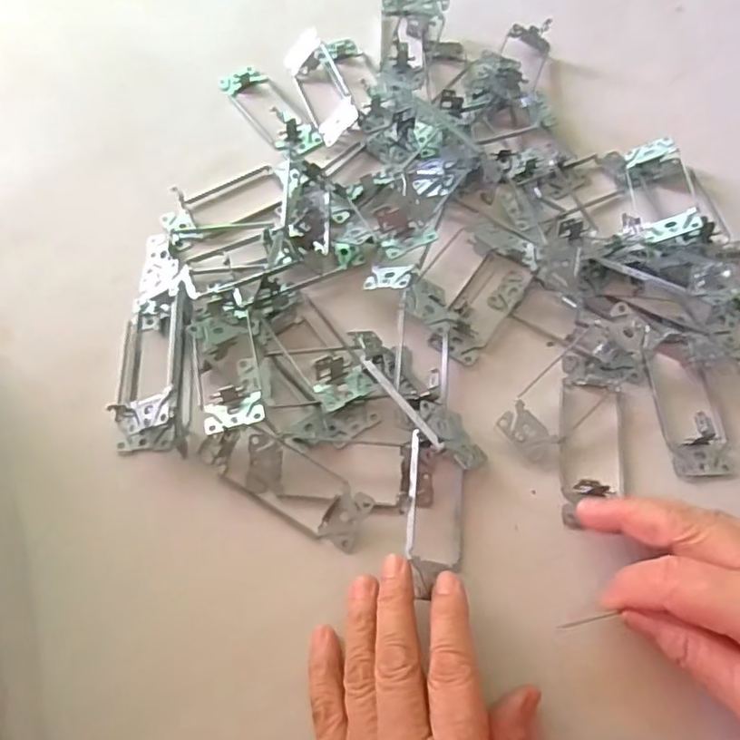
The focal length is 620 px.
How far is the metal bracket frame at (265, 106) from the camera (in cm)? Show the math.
Endpoints: (236, 72), (308, 153)
Physical span ≈ 8.5 cm
Span in pixels = √((308 − 236)² + (153 − 72)²) = 108 px
Depth = focal length × physical span / span in pixels = 620 × 8.5 / 108 = 48.8 cm
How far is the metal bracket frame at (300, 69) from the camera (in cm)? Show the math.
Endpoints: (297, 39), (344, 134)
Physical span ≈ 8.4 cm
Span in pixels = √((344 − 297)² + (134 − 39)²) = 106 px
Depth = focal length × physical span / span in pixels = 620 × 8.4 / 106 = 49.1 cm
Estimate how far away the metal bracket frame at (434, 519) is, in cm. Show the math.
Endpoints: (432, 446), (428, 600)
Physical span ≈ 8.3 cm
Span in pixels = √((432 − 428)² + (600 − 446)²) = 154 px
Depth = focal length × physical span / span in pixels = 620 × 8.3 / 154 = 33.4 cm
